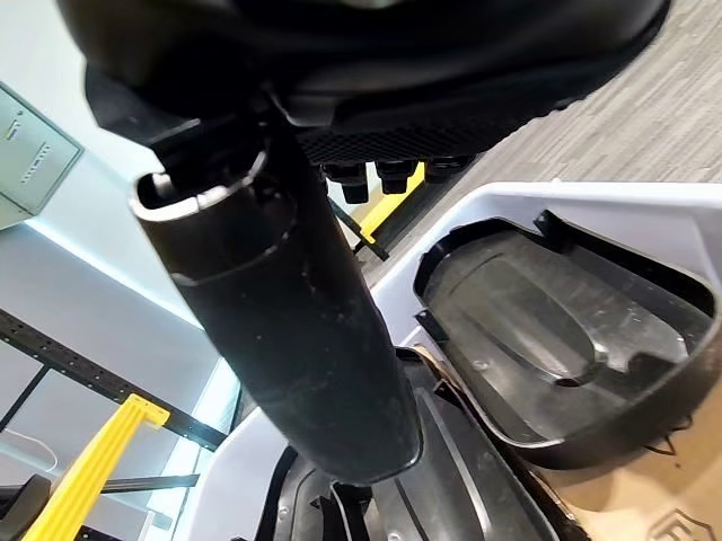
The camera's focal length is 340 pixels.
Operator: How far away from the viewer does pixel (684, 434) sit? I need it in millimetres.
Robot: 168 mm
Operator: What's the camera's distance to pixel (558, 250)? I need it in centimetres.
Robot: 26.5 cm
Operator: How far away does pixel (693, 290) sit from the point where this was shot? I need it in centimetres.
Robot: 17.7 cm
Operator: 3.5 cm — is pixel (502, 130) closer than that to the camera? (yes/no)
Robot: No
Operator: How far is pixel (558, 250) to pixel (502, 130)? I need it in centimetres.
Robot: 23.6 cm
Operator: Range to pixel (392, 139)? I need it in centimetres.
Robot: 6.9 cm
